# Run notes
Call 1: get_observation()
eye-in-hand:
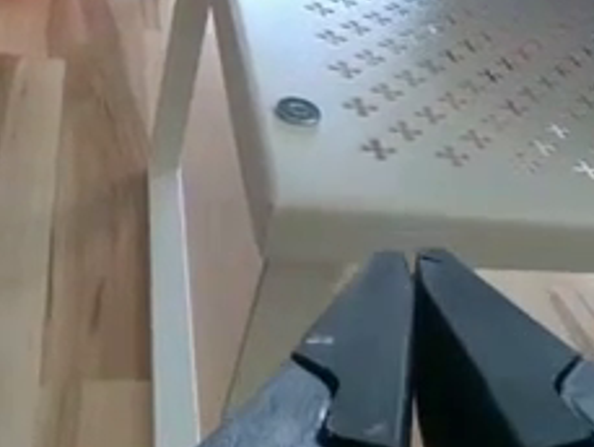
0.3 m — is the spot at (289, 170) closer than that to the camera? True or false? True
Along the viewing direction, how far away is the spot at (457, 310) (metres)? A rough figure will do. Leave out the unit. 0.09
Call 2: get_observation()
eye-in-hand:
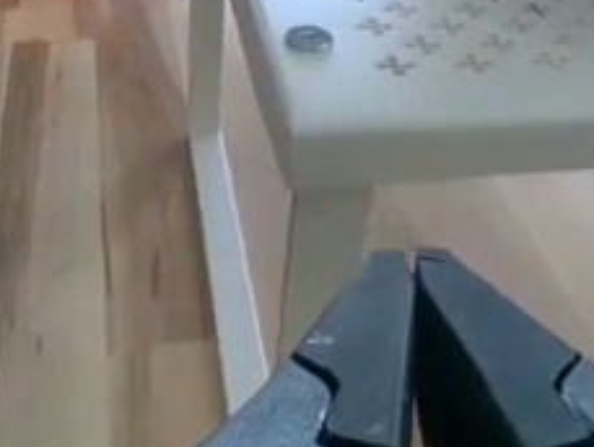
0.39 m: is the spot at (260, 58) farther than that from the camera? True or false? False
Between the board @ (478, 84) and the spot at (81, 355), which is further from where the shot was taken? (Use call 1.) spot at (81, 355)
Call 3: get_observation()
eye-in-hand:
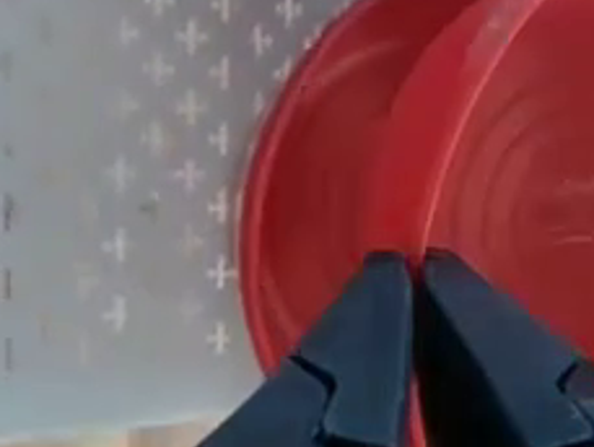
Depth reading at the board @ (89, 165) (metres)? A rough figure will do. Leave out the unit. 0.19
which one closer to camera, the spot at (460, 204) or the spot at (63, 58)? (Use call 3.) spot at (460, 204)
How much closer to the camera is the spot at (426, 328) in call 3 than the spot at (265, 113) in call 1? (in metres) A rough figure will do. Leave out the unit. 0.08
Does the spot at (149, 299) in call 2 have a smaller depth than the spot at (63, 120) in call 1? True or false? True
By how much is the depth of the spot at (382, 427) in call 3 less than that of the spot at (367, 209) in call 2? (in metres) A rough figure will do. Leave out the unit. 0.09
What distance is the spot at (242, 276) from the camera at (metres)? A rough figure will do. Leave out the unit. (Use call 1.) 0.36
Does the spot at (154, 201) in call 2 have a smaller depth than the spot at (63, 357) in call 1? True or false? False
